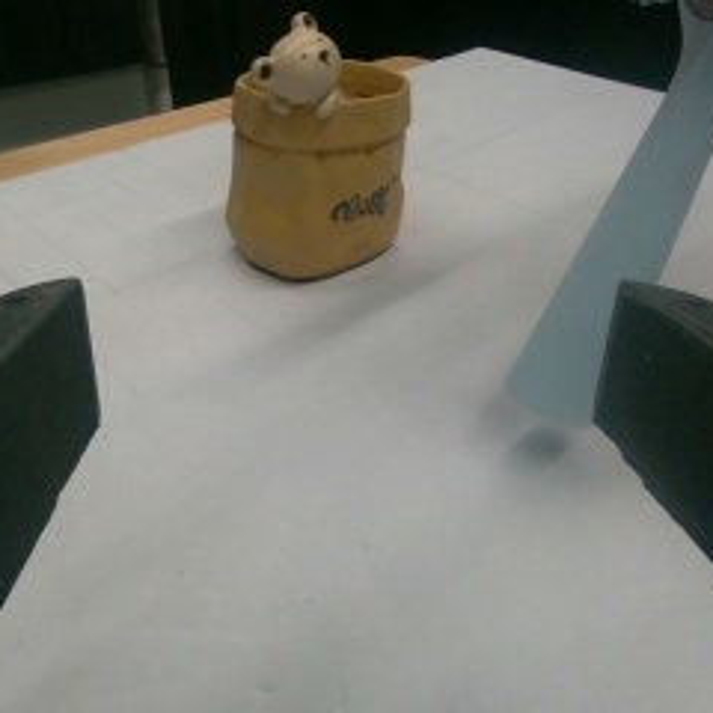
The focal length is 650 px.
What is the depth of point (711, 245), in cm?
32.8
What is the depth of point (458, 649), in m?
0.159
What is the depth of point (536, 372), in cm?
19.4
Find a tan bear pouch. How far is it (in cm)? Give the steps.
Pixel: (316, 167)
Edges: (232, 164), (398, 173)
Size in pixels = sqrt((398 - 232)^2 + (173 - 164)^2) = 166 px
Real size: about 7.3 cm
Depth = focal length * real size / size in pixels = 650 * 7.3 / 166 = 28.6 cm
